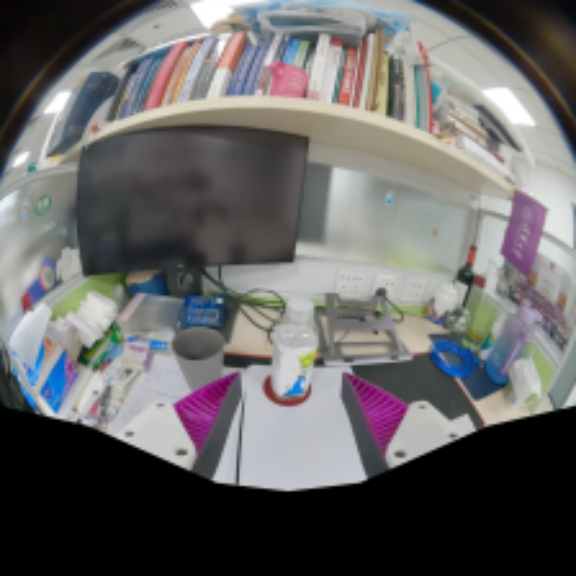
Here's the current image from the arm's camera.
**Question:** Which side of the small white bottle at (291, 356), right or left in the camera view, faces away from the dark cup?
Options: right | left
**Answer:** right

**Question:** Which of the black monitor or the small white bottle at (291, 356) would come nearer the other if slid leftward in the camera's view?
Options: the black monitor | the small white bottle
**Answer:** the small white bottle

